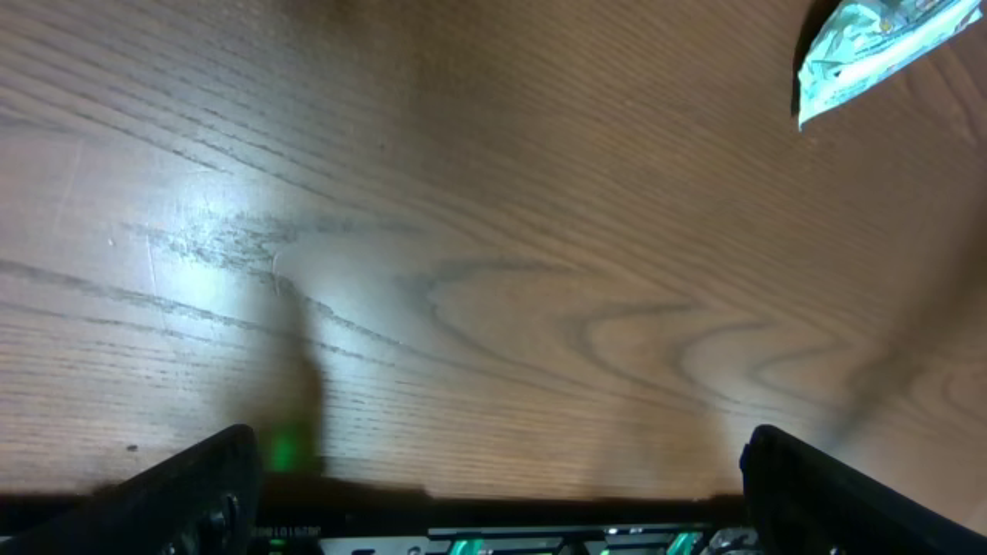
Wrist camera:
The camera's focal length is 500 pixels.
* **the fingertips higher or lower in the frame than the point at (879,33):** lower
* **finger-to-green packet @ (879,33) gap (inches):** 13
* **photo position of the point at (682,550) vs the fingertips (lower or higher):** lower
